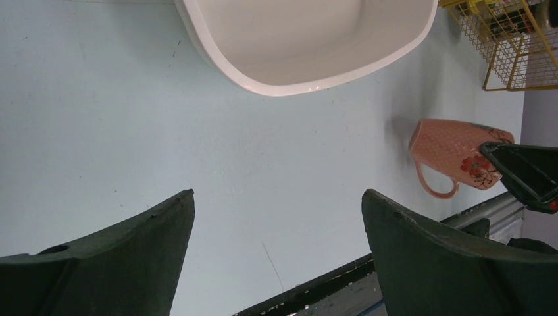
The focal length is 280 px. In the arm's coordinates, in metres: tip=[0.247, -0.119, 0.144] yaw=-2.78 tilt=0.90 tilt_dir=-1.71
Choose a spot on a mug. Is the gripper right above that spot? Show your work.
Mug: at (451, 148)
Where the gripper would land: (202, 163)
Gap right in the picture ~ 0.296 m
Gap up in the picture ~ 0.007 m
Picture right, in the arm's axes = (cos(yaw), sin(yaw)) = (cos(-2.78), sin(-2.78)) = (-0.935, -0.354)
Picture up, in the arm's axes = (-sin(yaw), cos(yaw)) = (0.354, -0.935)
Move = gap right * picture right + gap up * picture up = 0.296 * (-0.935, -0.354) + 0.007 * (0.354, -0.935) = (-0.274, -0.111) m
Target = tip + move = (0.247, -0.119) + (-0.274, -0.111) = (-0.027, -0.230) m
Length of the move = sqrt((-0.274)**2 + (-0.111)**2) = 0.296 m
Lined up (within 0.02 m)? 0.296 >= 0.02, so no
